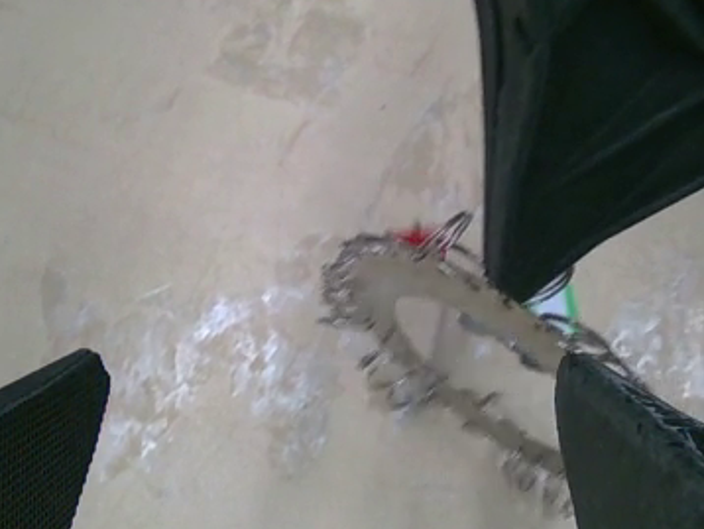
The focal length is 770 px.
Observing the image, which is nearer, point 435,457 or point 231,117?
point 435,457

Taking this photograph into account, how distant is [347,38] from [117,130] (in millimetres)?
147

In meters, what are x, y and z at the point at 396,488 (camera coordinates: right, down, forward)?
(0.020, 0.100, 0.346)

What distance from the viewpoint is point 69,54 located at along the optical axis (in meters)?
0.471

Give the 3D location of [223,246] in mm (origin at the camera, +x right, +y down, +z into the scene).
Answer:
(-68, -10, 406)

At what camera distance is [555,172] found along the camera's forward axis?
178mm

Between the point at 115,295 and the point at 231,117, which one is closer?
the point at 115,295

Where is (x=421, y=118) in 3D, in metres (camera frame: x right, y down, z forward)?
(0.040, -0.083, 0.434)

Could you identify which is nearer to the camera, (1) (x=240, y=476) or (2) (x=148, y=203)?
(1) (x=240, y=476)

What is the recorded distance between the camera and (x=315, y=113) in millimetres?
440

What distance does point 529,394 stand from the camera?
1.184 feet

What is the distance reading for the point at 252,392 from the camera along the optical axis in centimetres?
37.0

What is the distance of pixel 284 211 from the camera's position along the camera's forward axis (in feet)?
1.354

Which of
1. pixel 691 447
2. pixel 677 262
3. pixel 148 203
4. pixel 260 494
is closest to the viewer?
pixel 691 447

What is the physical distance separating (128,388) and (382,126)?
0.641 ft

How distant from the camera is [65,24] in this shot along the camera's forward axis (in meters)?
0.482

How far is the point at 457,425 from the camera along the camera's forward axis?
0.356 meters

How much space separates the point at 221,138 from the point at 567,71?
301mm

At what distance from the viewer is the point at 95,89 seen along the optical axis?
1.501 feet

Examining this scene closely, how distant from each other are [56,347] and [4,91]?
175mm

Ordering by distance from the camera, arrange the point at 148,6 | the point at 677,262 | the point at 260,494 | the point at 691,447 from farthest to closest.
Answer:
the point at 148,6 → the point at 677,262 → the point at 260,494 → the point at 691,447

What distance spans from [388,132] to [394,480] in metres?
0.191

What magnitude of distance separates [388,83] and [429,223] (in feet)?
0.316
